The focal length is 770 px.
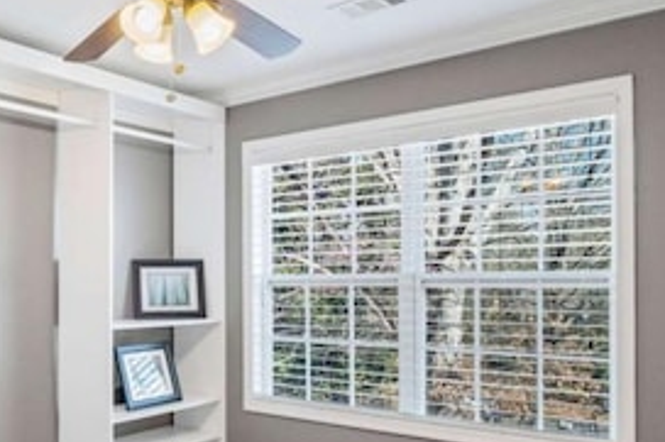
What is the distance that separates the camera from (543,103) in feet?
11.8

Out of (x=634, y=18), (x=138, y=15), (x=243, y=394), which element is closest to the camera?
(x=138, y=15)

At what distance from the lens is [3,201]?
11.6 ft

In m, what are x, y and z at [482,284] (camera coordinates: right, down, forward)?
(0.65, 0.30, 3.71)

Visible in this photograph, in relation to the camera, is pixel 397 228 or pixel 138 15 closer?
pixel 138 15

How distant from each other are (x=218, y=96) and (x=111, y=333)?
160 centimetres

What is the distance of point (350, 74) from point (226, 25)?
1879 millimetres

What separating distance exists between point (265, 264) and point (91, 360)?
3.89 ft

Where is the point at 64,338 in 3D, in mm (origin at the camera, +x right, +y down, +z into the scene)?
(-1357, 592, 3694)

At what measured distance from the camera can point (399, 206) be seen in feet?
13.0

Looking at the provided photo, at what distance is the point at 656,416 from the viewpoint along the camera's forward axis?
128 inches

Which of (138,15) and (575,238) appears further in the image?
(575,238)

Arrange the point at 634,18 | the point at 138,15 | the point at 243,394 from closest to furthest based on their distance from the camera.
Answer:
the point at 138,15 → the point at 634,18 → the point at 243,394

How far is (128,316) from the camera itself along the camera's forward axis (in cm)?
422

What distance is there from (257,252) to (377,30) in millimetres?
1409

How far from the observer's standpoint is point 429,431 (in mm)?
3731

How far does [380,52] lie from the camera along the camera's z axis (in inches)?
154

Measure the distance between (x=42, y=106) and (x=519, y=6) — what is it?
7.25ft

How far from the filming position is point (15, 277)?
3.58m

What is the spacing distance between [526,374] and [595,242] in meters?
0.63

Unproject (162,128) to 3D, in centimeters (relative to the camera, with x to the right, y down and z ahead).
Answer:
(-101, -55, 451)

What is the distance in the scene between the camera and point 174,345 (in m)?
4.50

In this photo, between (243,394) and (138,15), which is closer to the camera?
(138,15)
